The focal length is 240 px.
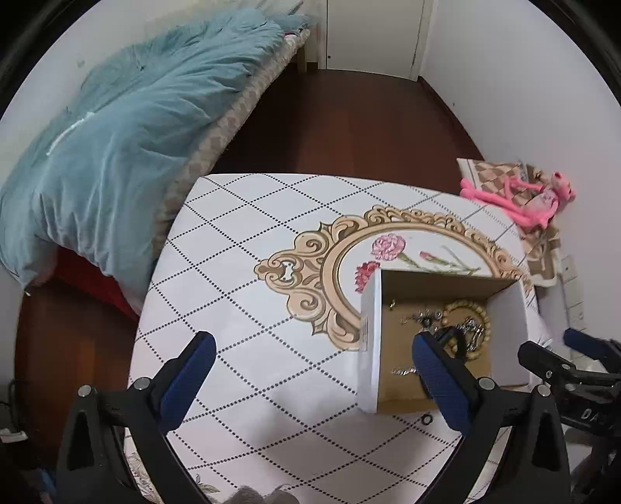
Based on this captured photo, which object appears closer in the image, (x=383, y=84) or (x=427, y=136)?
(x=427, y=136)

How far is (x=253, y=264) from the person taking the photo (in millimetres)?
271

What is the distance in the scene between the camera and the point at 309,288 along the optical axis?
25.7cm

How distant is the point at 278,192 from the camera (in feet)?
1.05

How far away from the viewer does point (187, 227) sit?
29.5 cm

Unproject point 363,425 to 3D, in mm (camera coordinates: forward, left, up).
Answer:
(191, -51, -159)

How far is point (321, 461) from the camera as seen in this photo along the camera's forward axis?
0.17m

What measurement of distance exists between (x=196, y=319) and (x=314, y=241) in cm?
16.4

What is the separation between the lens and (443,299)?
240 millimetres

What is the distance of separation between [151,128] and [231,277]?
9.84 inches

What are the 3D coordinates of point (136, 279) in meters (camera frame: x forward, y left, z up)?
(0.249, 0.229, -0.021)

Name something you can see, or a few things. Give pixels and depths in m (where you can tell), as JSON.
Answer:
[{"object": "white cardboard box", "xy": [369, 341], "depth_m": 0.181}, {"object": "wooden bead bracelet", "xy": [476, 310]}, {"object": "pink plush toy", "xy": [524, 202]}, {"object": "table", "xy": [248, 271], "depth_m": 0.266}, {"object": "small black ring", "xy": [427, 419]}, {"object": "blue quilt", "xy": [117, 136]}]

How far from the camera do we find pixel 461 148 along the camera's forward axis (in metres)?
1.13

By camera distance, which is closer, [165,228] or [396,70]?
[165,228]

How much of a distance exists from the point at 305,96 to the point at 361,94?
1.337 ft

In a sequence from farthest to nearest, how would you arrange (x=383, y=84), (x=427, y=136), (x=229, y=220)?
(x=383, y=84), (x=427, y=136), (x=229, y=220)

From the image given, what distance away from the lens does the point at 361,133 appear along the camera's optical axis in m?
1.14

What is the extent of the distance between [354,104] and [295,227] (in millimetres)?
1449
